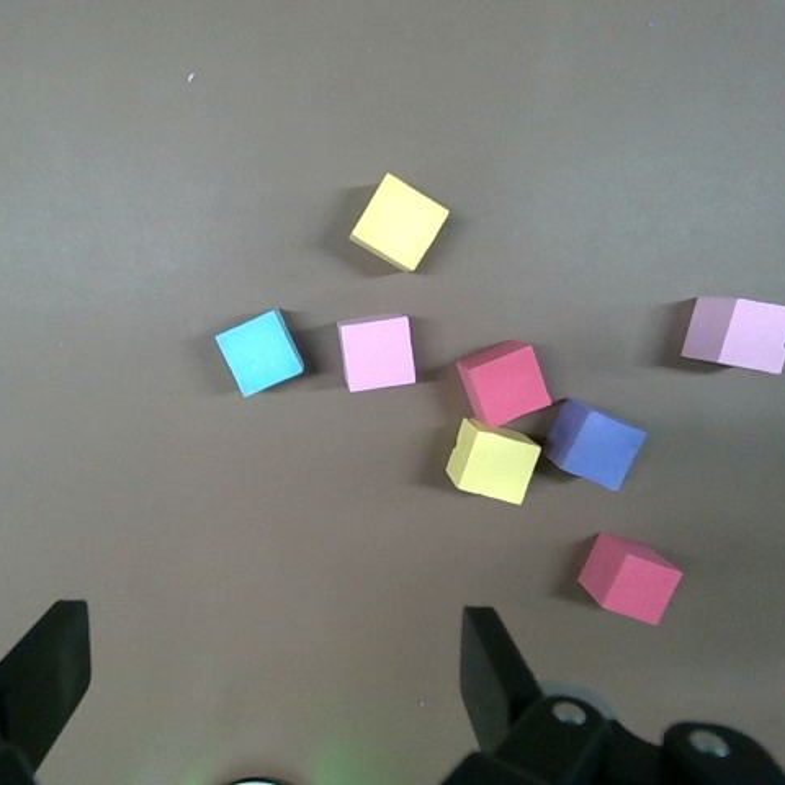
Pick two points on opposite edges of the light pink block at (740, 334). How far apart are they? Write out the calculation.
Physical size ≈ 5.7 cm
Edges: (735, 364), (747, 300)
Size in pixels = √((747 - 735)² + (364 - 300)²) = 65 px
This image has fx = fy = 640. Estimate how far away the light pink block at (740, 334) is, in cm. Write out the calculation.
Distance from the camera = focal length · physical size / size in pixels = 640 · 5.7 / 65 = 56.1 cm
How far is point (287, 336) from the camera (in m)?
0.569
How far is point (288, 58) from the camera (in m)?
0.581
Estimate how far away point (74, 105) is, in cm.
58.7
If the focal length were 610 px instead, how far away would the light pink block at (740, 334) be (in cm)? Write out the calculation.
Distance from the camera = focal length · physical size / size in pixels = 610 · 5.7 / 65 = 53.5 cm
